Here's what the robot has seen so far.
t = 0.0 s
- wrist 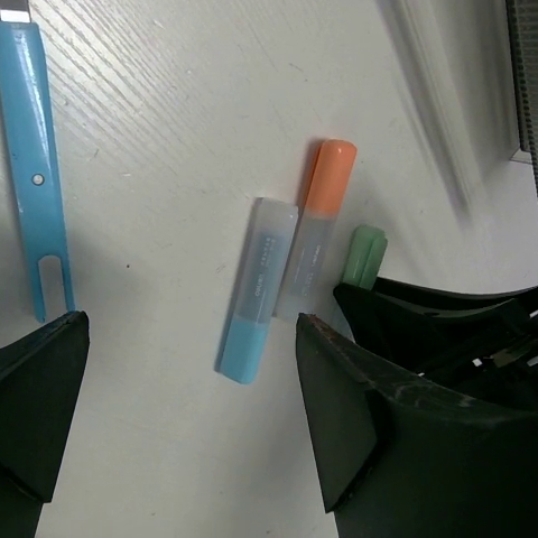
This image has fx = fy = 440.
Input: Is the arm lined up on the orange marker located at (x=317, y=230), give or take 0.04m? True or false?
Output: false
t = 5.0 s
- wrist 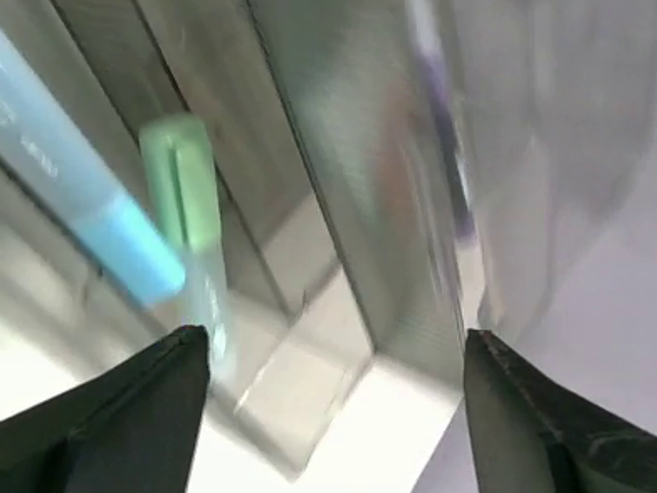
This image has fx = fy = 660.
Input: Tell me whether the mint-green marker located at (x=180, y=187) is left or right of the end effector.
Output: left
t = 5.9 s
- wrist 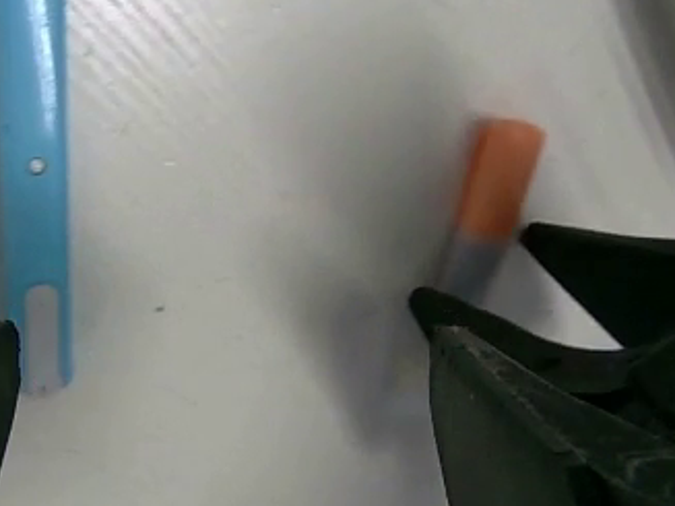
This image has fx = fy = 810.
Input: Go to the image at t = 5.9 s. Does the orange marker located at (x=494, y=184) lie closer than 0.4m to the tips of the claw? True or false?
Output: true
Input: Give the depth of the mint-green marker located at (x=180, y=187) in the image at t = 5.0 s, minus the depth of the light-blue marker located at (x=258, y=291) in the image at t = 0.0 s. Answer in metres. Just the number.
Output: -0.038
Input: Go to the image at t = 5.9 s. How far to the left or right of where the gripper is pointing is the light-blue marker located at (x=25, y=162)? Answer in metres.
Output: left by 0.053
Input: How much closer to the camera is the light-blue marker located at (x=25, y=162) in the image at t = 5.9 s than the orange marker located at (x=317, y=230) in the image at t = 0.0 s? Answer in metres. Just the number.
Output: 0.058
